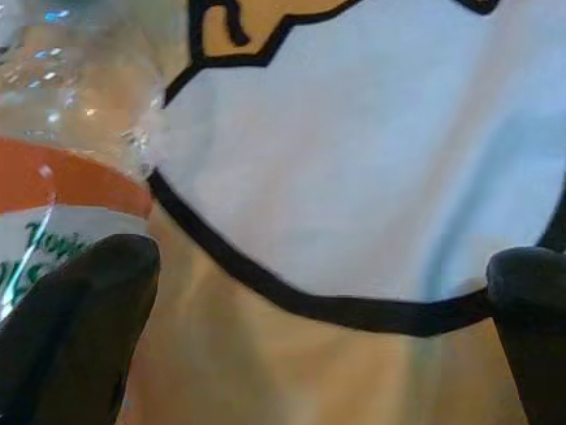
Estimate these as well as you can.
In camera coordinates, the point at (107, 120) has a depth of 0.118 m.
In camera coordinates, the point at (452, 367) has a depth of 0.100 m.
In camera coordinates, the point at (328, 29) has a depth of 0.153 m.
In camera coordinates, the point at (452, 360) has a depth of 0.101 m.
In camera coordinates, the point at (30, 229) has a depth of 0.097 m.
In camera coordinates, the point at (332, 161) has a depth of 0.129 m.
